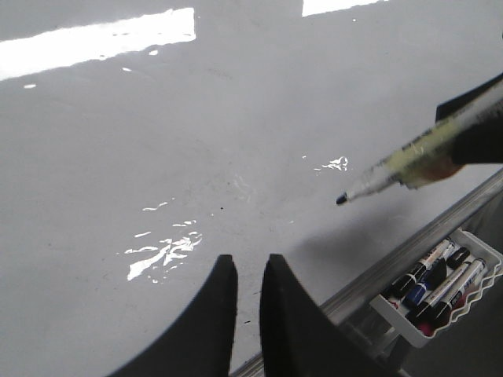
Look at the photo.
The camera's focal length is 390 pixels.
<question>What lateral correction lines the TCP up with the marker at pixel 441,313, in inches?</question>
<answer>9.2 inches right.</answer>
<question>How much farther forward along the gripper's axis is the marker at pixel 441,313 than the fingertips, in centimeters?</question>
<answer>28.3 centimeters.</answer>
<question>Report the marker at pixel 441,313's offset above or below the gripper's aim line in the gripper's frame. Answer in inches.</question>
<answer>10.0 inches down.</answer>
